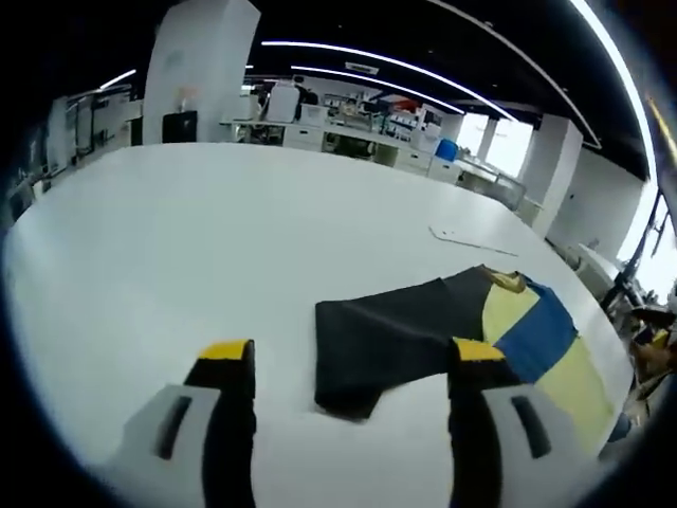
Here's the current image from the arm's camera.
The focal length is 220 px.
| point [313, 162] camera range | 75.0 centimetres |
